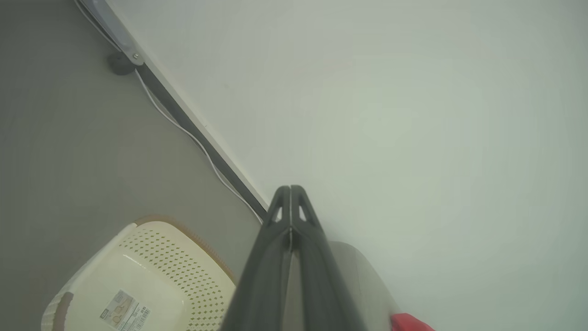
How far is it from the spot at (201, 250) over to the spot at (447, 57)? (Unit: cm) Reply in plain English. -> About 69.4 centimetres apart.
Is the spot at (53, 151) less than 20 centimetres out from the lens? (yes/no) -> No
please estimate depth for the spot at (489, 142)
(Unit: cm) Reply in plain English. -> Somewhere near 61.0 centimetres.
Estimate the real-world distance between the spot at (421, 18) and the spot at (489, 142). (Unit: cm) Reply in plain English. -> approx 39.1 centimetres
Depth estimate for the spot at (195, 195), please. (Unit: cm) Reply in plain English. -> It's 66.4 centimetres away.
